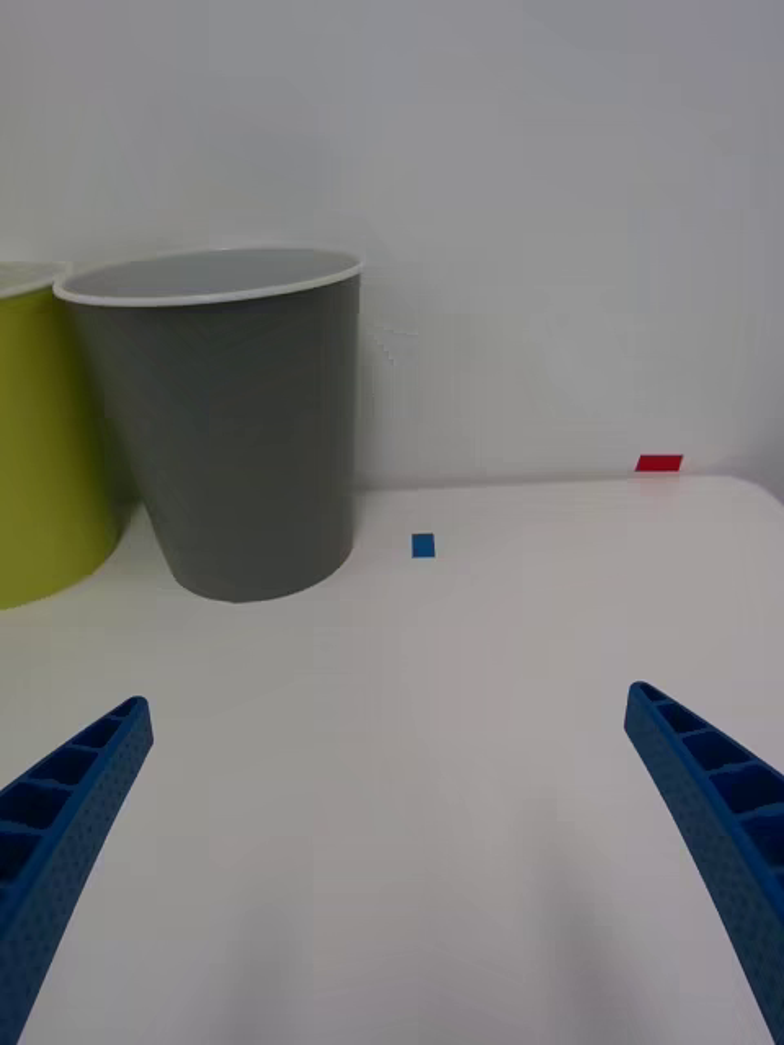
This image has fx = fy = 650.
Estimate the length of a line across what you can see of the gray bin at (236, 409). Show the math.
Actual size ≈ 28.4 cm
Edge pixels: (205, 251), (243, 600)
Size in pixels = √((243 - 205)² + (600 - 251)²) = 351 px
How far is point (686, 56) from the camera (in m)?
0.452
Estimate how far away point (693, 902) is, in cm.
29.0
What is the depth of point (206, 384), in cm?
38.5
